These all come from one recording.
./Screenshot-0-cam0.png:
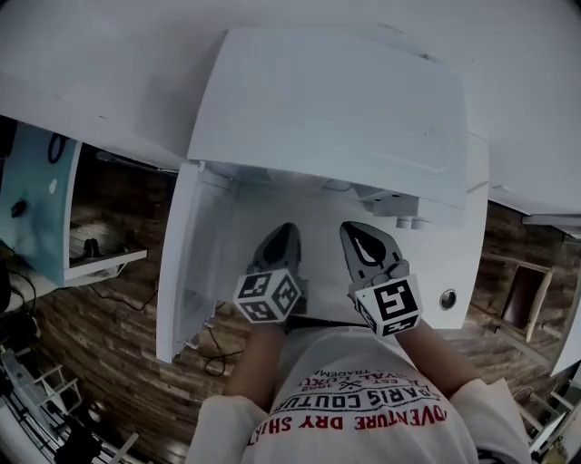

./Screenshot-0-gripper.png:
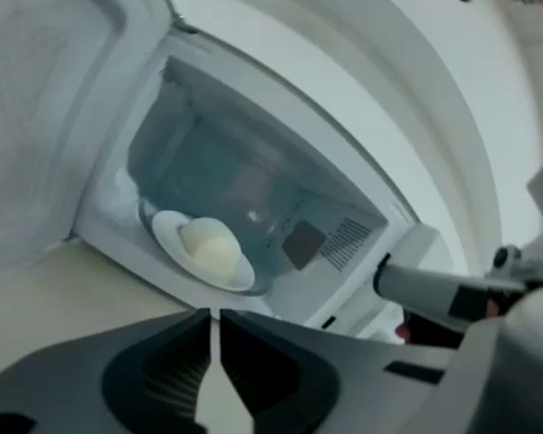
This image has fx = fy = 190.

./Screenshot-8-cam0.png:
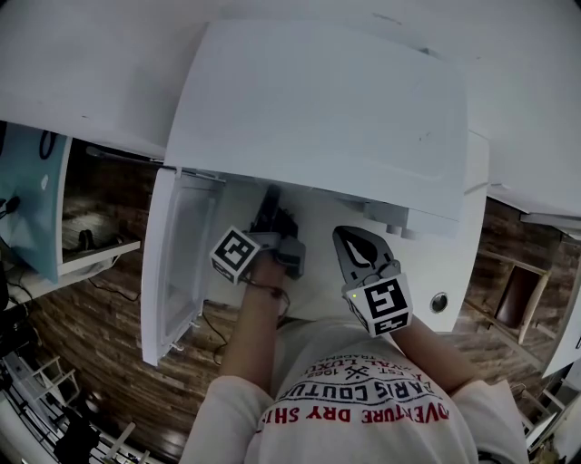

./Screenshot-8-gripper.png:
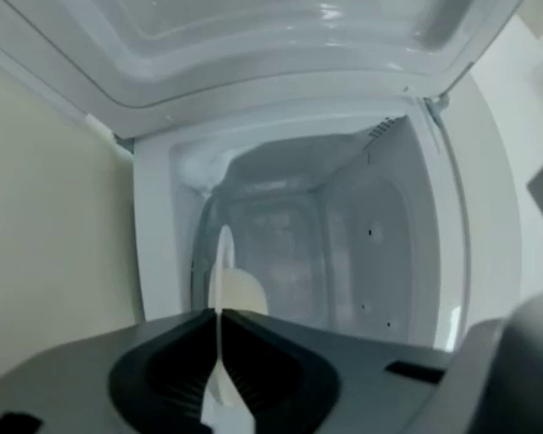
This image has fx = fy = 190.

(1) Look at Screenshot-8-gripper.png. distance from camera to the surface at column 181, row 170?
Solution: The camera is 126 mm from the surface at column 181, row 170.
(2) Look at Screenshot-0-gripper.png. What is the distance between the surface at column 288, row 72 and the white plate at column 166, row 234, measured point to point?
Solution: Roughly 206 mm.
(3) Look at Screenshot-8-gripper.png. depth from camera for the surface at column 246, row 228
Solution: Somewhere near 346 mm.
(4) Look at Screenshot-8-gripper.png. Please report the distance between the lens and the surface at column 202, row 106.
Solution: It's about 89 mm away.
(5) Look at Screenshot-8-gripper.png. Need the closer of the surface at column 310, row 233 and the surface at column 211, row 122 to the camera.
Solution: The surface at column 211, row 122 is nearer the lens.
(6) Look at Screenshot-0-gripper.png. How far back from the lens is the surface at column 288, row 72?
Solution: About 142 mm from the camera.
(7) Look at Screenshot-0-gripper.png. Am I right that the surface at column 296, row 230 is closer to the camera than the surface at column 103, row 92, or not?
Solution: No.
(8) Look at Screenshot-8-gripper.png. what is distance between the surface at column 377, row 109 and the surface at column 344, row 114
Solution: Straight line: 26 mm.
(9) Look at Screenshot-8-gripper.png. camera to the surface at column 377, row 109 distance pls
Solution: About 115 mm.
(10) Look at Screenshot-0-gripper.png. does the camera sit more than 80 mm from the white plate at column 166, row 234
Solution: Yes.
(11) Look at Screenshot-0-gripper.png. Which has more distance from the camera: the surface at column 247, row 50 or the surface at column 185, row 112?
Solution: I think the surface at column 185, row 112.
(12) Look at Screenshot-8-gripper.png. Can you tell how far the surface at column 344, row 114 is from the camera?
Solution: Depth: 114 mm.
